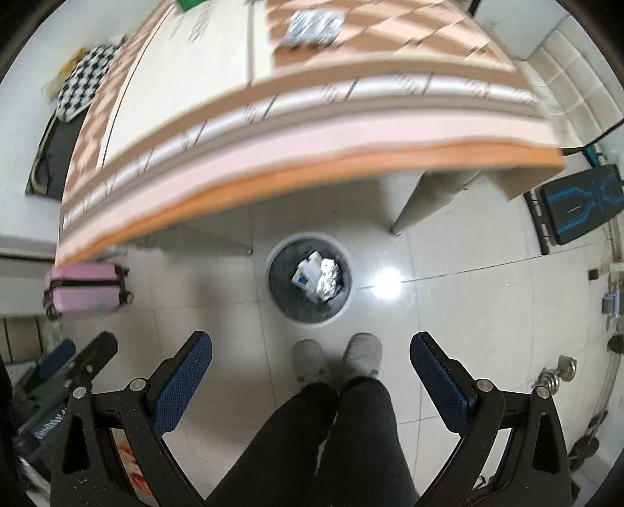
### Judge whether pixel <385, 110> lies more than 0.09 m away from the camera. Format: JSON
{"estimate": true}

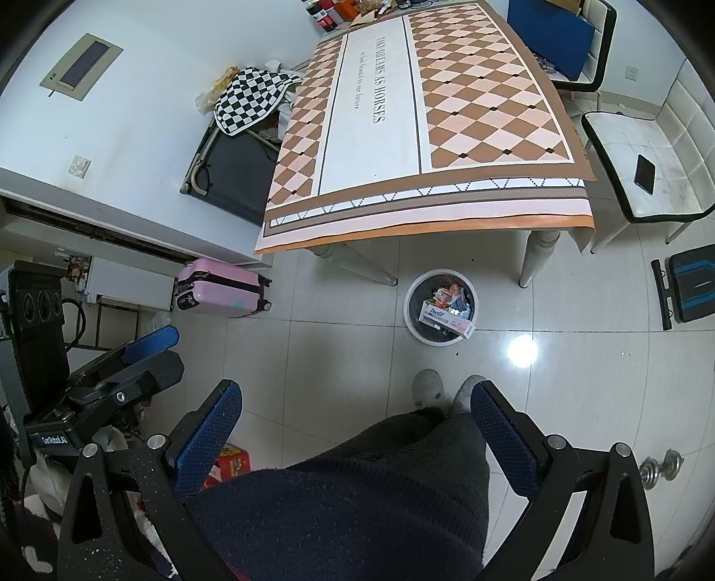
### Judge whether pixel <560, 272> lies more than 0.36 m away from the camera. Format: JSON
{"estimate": true}

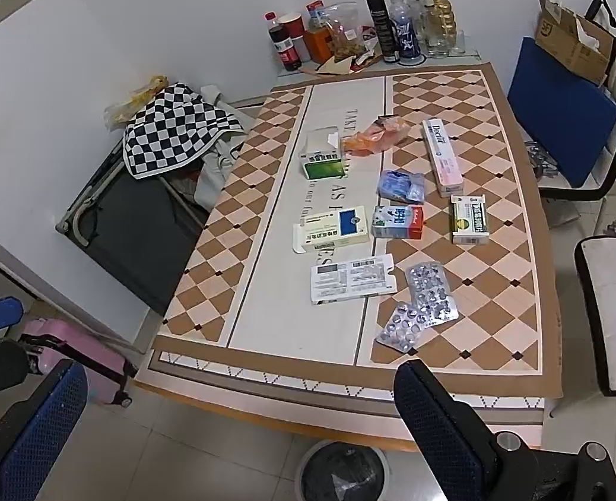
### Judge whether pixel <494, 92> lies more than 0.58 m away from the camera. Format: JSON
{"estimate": true}

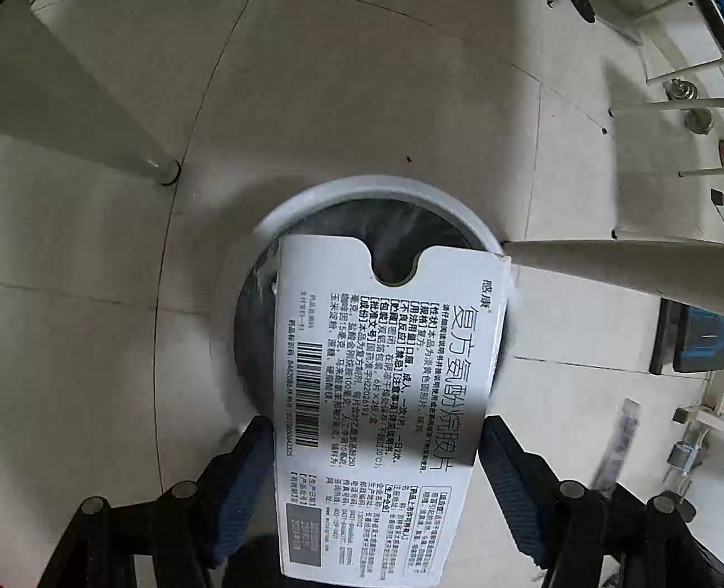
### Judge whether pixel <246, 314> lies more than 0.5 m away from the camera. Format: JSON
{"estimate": false}

